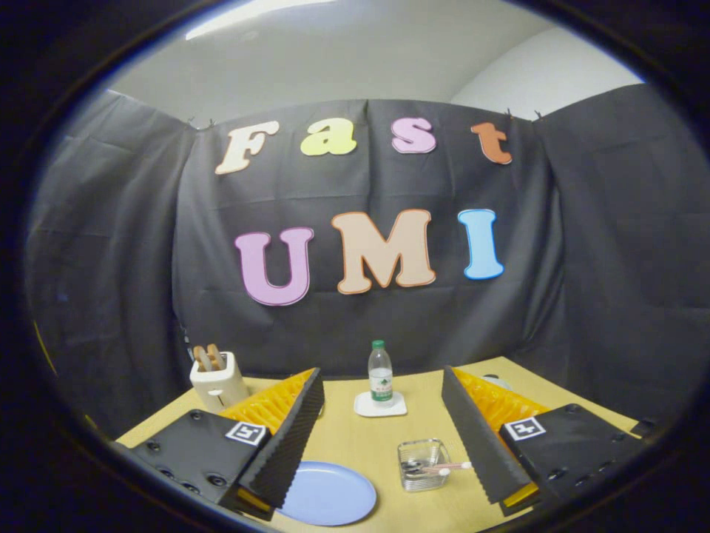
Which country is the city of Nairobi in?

Nairobi is in Kenya.

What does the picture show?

A fisheye view of two gripper fingers over a light wooden table with a bottle, a toaster, a blue plate and a clear container, in front of a black curtain with colorful letters.

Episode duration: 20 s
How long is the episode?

20 s

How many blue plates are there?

One

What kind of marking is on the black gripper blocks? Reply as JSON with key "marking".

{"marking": "black and white square fiducial tag"}

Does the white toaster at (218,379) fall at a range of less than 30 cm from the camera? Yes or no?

no

